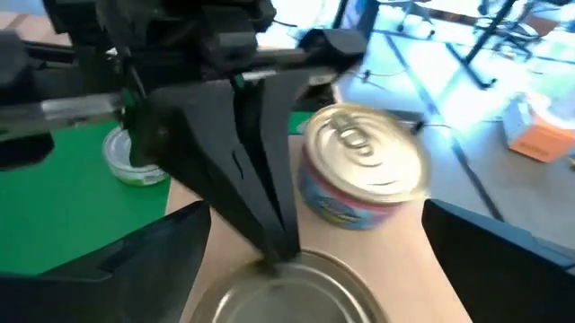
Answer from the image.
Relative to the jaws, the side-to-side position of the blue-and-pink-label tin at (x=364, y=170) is 1.3 in to the right.
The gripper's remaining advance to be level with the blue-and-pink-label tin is 2.9 in.
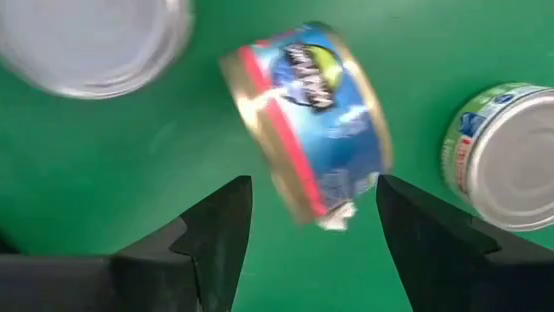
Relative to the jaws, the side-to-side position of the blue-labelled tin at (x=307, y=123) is 0.2 in to the left.
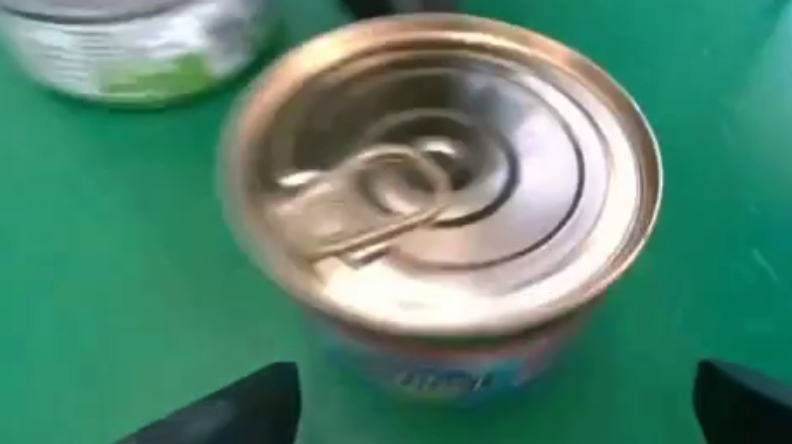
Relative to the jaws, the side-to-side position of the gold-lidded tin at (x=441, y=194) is 0.5 in to the left.
